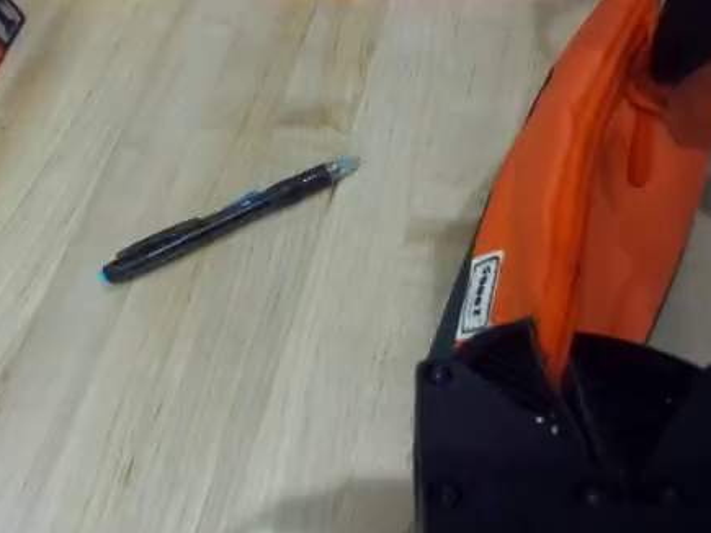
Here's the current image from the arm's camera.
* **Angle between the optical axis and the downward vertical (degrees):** 29
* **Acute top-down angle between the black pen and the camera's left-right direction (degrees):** 25
